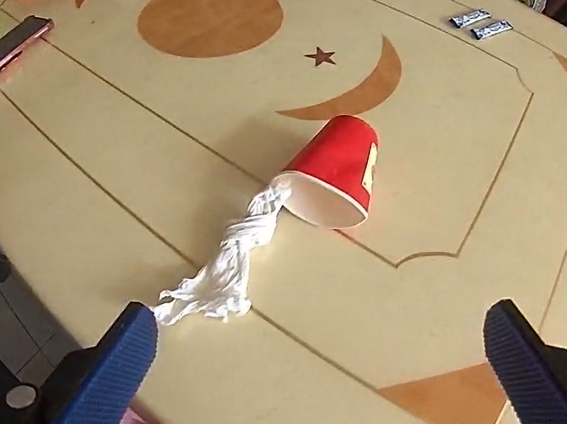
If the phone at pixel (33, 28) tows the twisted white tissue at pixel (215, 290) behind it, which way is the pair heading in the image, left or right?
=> left
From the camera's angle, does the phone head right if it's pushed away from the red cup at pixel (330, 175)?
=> no
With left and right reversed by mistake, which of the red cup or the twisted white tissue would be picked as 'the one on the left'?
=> the red cup
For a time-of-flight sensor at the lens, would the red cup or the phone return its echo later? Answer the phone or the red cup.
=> the phone
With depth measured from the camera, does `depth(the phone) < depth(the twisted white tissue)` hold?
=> no
